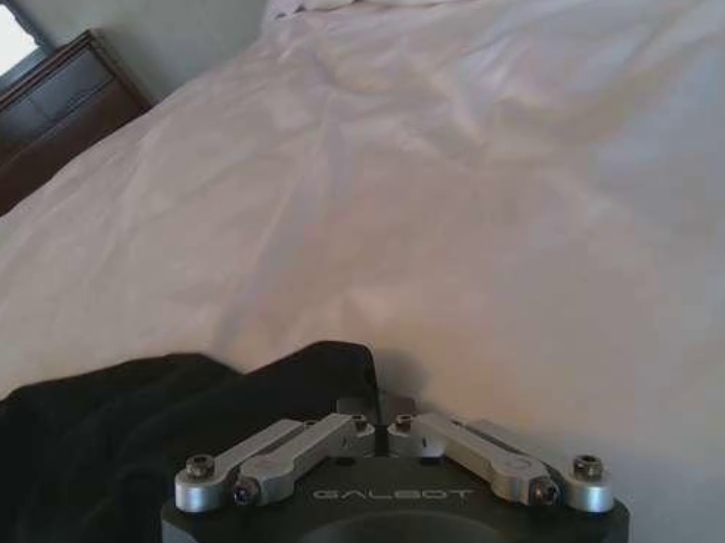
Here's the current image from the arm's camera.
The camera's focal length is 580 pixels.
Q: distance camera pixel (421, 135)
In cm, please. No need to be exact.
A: 39 cm.
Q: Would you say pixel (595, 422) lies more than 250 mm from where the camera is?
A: Nope.
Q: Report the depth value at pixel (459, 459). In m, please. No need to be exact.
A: 0.13 m.
